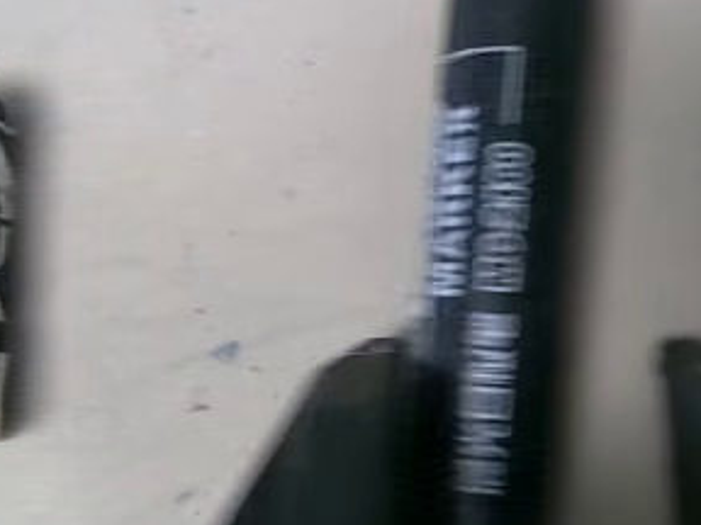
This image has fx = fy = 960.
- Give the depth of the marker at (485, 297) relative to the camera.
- 11.3 cm.
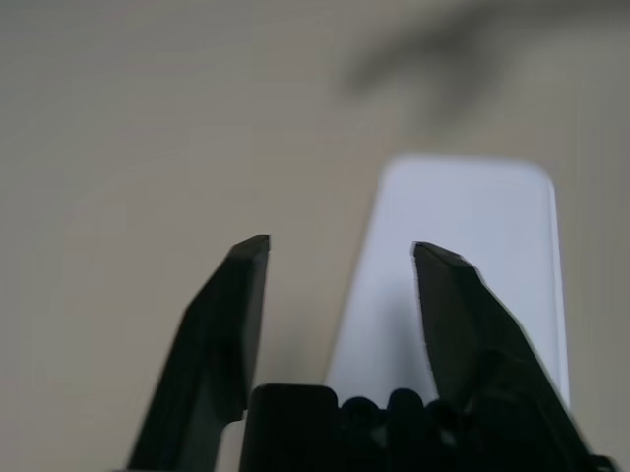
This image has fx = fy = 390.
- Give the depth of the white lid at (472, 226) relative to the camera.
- 20.8 cm.
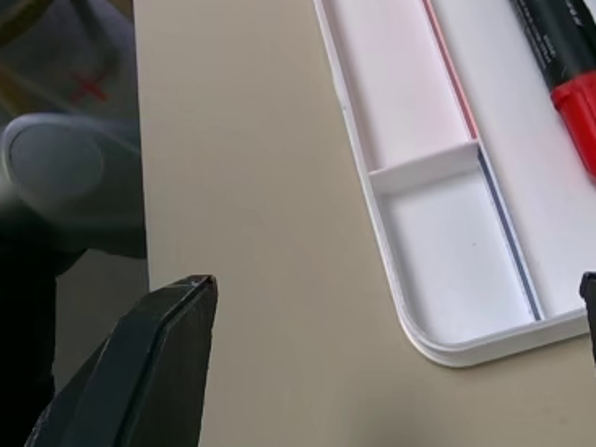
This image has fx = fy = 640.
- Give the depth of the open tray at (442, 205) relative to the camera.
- 20.0 cm.
